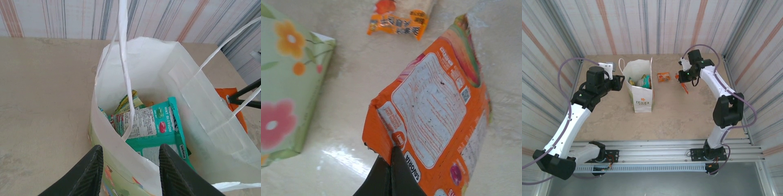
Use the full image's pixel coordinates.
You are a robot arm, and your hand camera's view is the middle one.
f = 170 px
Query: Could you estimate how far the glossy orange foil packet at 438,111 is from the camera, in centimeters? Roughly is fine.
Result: 13 cm
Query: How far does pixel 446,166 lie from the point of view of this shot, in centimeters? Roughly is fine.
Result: 12 cm
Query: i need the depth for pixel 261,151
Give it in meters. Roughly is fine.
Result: 0.21 m
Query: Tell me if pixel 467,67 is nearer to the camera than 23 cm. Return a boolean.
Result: True
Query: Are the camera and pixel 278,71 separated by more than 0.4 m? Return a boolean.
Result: False
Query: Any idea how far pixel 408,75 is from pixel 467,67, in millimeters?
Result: 80 mm
